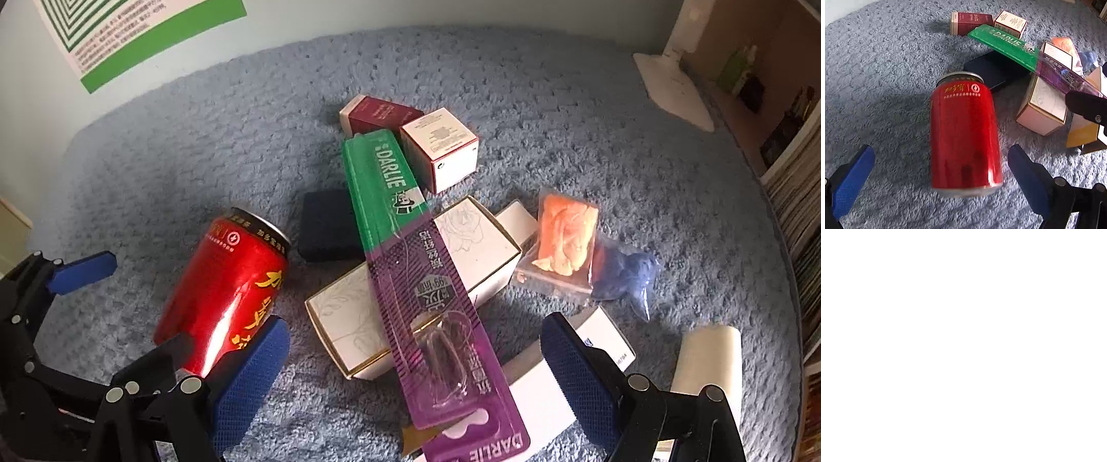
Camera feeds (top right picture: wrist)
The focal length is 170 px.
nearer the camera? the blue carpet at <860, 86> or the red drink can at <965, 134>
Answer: red drink can
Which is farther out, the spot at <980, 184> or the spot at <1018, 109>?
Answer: spot at <1018, 109>
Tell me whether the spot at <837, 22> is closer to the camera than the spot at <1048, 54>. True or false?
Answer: false
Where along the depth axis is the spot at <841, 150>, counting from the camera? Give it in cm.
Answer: 16.8
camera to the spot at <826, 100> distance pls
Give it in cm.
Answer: 19.0
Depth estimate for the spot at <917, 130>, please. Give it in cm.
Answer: 18.9
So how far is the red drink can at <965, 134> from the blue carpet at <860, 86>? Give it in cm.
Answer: 17.8
